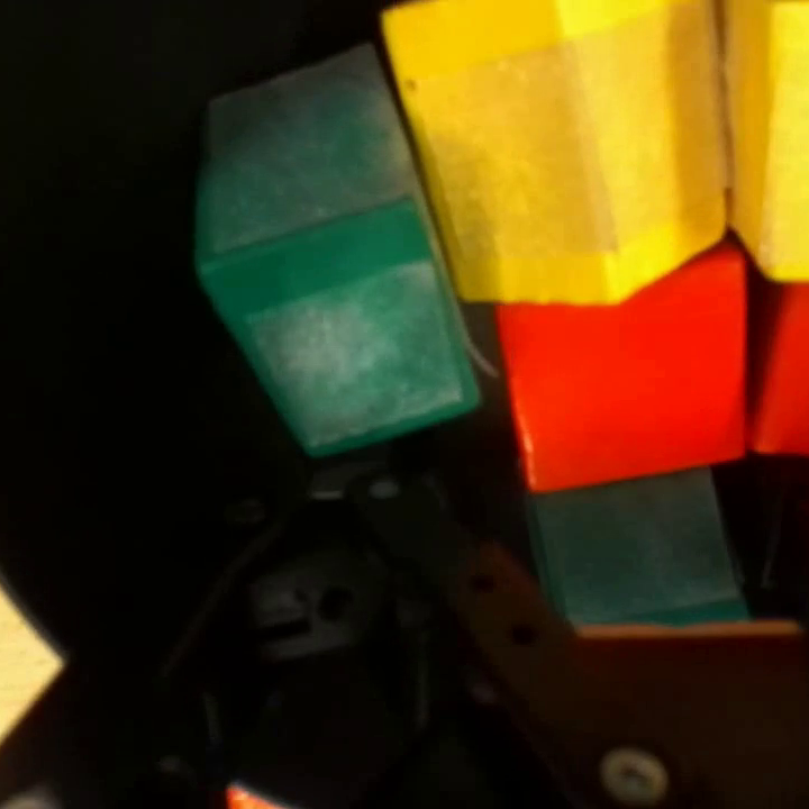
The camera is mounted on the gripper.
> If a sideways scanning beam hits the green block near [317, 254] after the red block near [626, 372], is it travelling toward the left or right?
left
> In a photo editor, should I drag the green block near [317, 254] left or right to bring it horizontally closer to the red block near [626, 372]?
right
